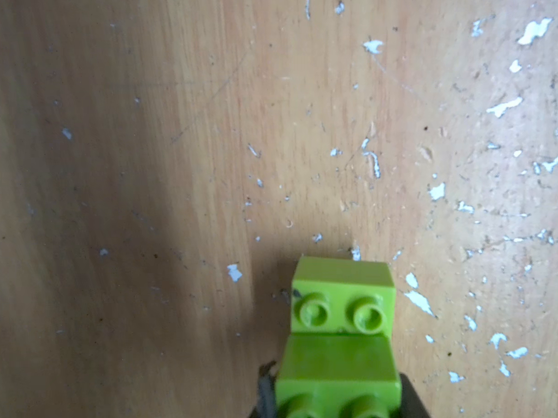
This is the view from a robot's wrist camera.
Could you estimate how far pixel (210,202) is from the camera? approximately 13.1 cm
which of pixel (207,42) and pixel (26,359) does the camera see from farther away pixel (26,359)
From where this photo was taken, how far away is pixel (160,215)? approximately 13.6 cm
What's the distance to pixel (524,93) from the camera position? approximately 9.9 cm
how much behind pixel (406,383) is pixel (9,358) approximately 8.5 cm
